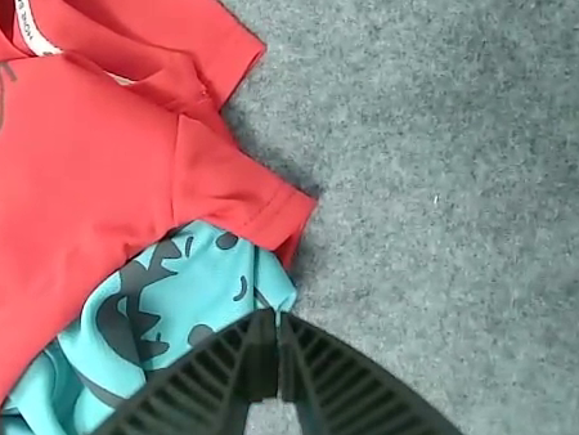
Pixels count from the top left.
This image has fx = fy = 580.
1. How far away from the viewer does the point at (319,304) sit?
26.7 centimeters.
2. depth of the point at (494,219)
25.5 centimeters.
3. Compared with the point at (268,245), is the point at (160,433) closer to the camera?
Yes.
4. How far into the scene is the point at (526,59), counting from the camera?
25.0 centimeters.
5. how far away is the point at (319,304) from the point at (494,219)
8.7 centimeters.
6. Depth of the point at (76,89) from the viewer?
23.6 centimeters.
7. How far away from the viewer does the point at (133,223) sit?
22.9 centimeters.
